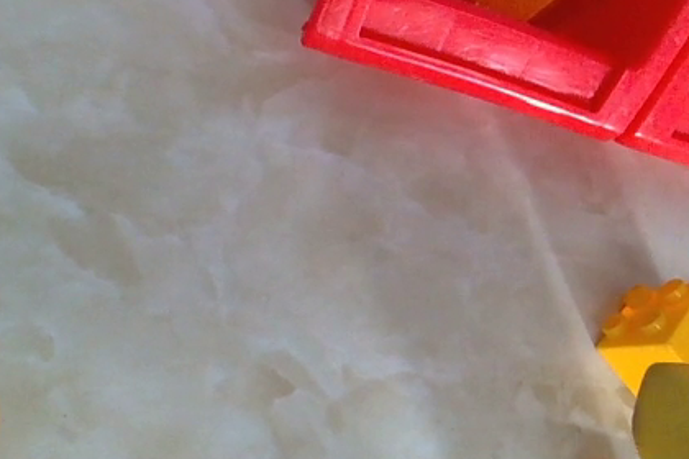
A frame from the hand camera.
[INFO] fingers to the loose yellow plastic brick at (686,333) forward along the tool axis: 93 mm
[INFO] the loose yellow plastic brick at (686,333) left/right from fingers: 121 mm right
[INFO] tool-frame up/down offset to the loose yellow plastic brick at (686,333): 70 mm down
